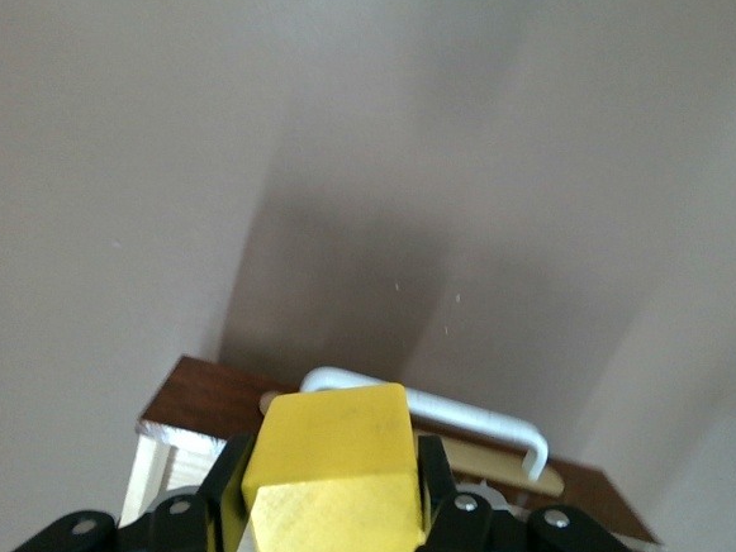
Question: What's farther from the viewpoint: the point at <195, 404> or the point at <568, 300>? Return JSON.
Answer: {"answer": "point at <568, 300>"}

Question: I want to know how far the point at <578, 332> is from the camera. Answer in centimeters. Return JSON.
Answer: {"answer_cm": 44.2}

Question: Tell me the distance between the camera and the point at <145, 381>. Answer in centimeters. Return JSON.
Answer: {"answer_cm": 43.8}

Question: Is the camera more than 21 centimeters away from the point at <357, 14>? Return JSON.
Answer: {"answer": true}

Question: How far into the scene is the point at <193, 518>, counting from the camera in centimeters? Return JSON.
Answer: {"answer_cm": 10.9}

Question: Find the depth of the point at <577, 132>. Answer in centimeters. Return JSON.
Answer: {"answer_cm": 38.1}

